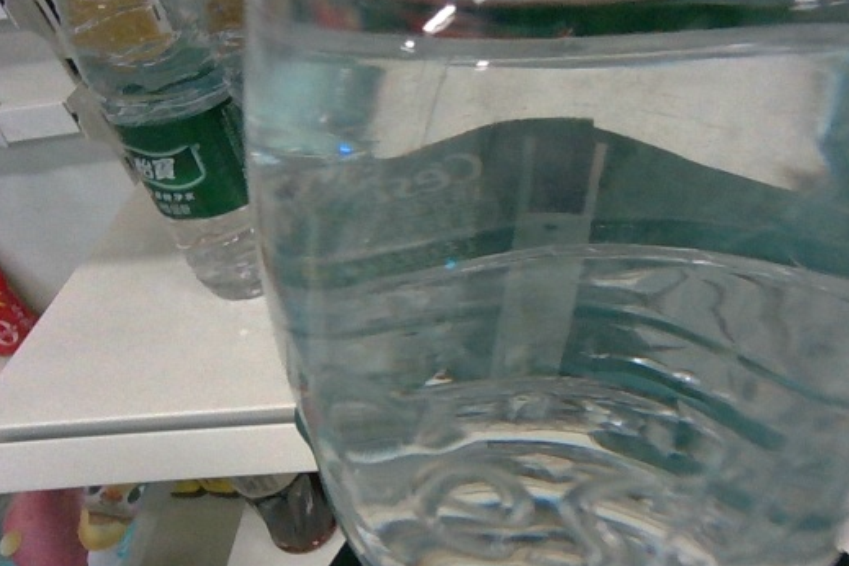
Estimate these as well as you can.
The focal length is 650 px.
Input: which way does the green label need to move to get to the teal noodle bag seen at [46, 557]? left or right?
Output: Left.
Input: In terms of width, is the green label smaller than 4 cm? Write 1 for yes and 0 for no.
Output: 0
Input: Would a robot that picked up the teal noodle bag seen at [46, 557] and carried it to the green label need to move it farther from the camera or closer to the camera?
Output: Closer.
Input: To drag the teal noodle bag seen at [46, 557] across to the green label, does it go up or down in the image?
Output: Up.
